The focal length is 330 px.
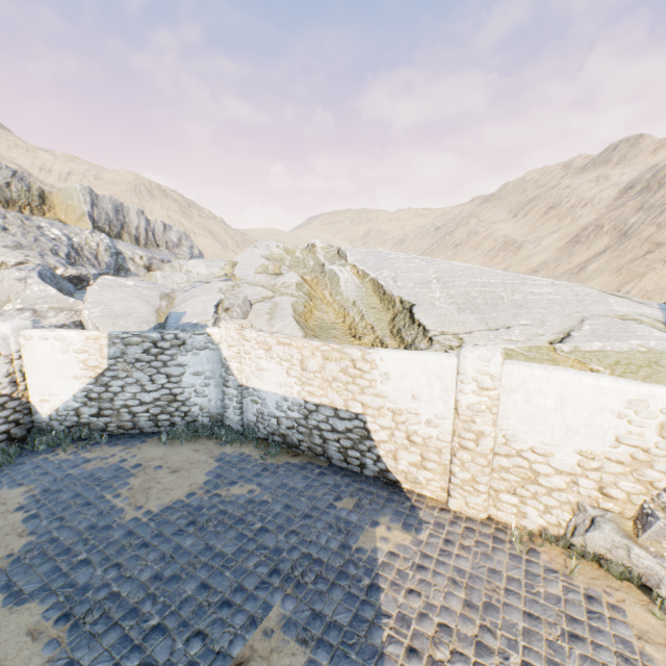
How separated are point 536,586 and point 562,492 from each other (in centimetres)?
155

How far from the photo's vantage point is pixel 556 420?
5582 mm

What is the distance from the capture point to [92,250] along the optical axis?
840 inches

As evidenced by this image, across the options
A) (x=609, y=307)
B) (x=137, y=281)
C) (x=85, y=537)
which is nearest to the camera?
(x=85, y=537)

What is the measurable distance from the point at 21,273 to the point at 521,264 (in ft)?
189

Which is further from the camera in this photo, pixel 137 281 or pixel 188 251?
pixel 188 251

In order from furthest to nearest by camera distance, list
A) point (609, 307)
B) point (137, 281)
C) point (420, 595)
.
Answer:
point (137, 281)
point (609, 307)
point (420, 595)

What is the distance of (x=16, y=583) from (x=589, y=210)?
78160mm

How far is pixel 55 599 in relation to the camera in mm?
4770

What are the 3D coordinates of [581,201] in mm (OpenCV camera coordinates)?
(47048, -24954, 63125)

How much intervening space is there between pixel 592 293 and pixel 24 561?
13.8 meters

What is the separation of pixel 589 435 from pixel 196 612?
6.47 m

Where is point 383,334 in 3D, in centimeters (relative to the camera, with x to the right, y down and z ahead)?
(165, 5, 1089)

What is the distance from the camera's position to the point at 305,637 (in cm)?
430

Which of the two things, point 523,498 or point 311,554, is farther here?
point 523,498

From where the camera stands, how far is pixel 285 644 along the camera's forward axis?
166 inches

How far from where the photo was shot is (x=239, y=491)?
7109mm

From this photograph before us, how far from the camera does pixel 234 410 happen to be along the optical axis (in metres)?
9.49

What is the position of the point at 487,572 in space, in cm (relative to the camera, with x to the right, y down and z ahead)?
(242, 376, 522)

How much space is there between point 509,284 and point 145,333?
36.3 ft

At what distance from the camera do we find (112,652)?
411 centimetres

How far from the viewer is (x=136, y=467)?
26.1 ft

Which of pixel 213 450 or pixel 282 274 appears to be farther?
pixel 282 274
